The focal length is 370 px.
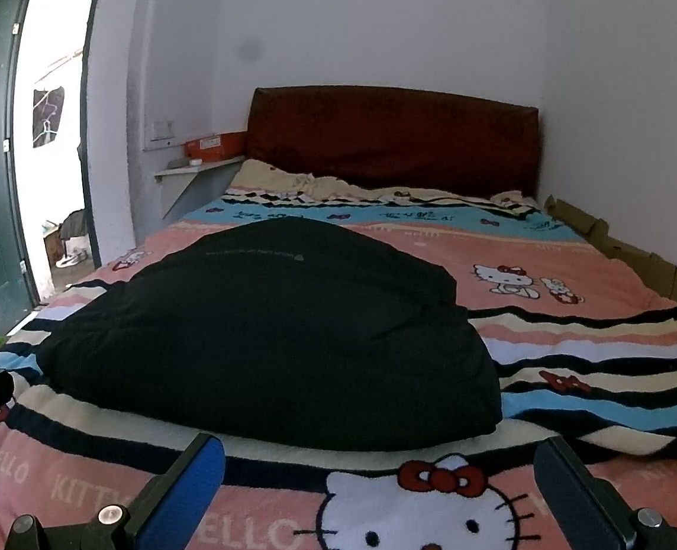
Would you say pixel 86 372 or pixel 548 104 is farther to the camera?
pixel 548 104

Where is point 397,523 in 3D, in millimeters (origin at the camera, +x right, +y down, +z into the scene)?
(38, 174, 212)

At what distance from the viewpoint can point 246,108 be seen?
71.35 inches

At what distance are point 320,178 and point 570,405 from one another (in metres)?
1.521

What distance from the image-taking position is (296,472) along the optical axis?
0.894ft

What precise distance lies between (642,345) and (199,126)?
203.6cm

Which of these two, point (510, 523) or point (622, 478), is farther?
point (622, 478)

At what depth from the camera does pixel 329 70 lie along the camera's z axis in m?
1.687

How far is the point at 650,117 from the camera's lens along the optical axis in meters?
0.703

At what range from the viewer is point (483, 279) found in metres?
0.787

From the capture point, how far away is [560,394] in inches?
13.75

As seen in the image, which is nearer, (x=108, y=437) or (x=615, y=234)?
(x=108, y=437)

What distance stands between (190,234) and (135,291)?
2.424 feet

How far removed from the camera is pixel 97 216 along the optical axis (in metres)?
1.374

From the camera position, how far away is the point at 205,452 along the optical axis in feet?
0.302

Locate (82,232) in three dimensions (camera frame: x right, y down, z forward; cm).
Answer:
(-190.1, -39.6, 221.6)

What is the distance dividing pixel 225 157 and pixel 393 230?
40.02 inches
